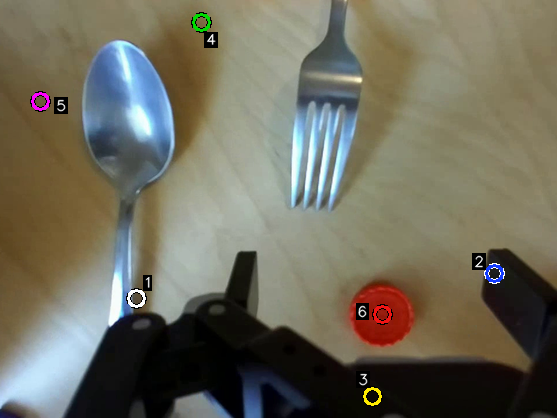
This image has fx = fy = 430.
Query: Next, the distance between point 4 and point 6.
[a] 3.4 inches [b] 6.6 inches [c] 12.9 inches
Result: b
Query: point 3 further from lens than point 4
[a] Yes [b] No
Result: b
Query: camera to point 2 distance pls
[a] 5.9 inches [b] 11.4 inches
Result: a
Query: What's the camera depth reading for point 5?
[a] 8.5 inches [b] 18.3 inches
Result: a
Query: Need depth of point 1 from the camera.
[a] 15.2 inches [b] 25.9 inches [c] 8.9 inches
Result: c
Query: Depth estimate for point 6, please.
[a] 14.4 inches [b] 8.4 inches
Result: b
